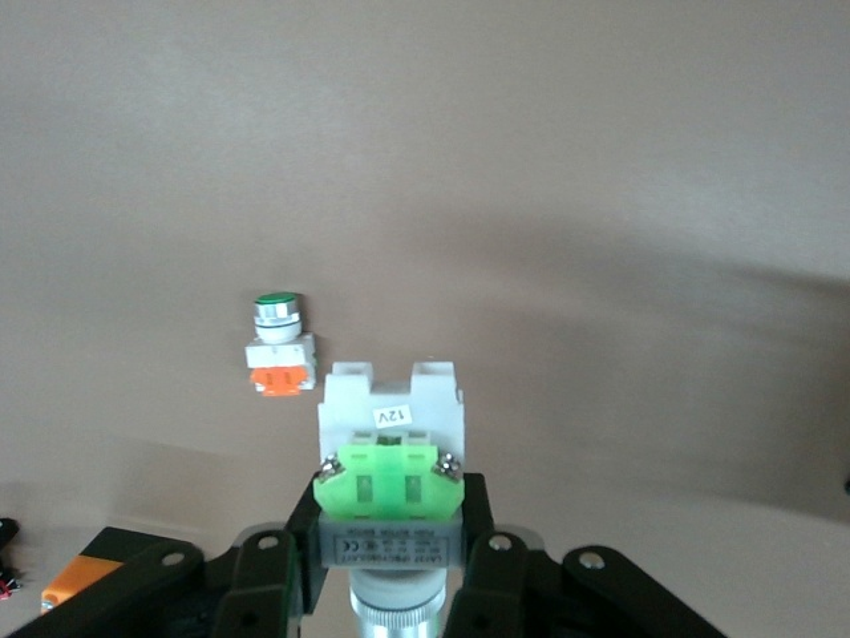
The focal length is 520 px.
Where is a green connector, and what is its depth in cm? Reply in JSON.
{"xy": [385, 481], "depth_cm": 13.1}
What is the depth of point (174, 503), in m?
0.386
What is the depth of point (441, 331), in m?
0.350
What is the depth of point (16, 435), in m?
0.371
